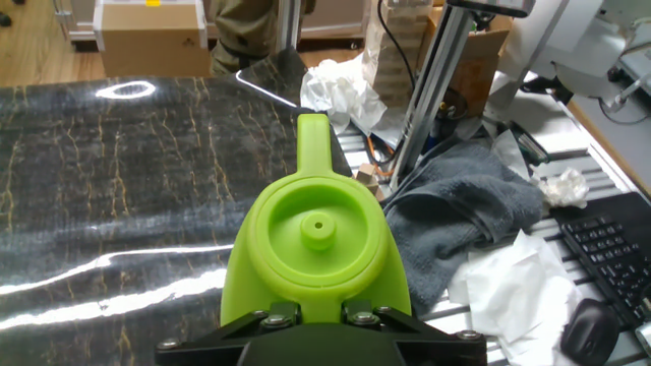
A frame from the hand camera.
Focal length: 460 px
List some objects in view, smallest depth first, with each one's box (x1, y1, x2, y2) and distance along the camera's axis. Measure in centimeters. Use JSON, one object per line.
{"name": "black computer mouse", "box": [560, 299, 619, 366], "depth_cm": 60.9}
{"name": "white crumpled tissue", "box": [449, 231, 583, 366], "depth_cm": 64.8}
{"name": "dark gray towel", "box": [384, 137, 543, 315], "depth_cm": 67.0}
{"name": "black keyboard", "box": [554, 194, 651, 327], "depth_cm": 74.5}
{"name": "white crumpled tissue", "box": [531, 168, 589, 208], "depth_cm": 77.2}
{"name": "cardboard box", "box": [418, 7, 513, 117], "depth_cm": 80.4}
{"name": "white crumpled tissue", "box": [300, 54, 387, 135], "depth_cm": 82.6}
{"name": "cardboard box", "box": [362, 0, 431, 108], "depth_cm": 83.6}
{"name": "cardboard box", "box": [94, 0, 211, 77], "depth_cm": 177.8}

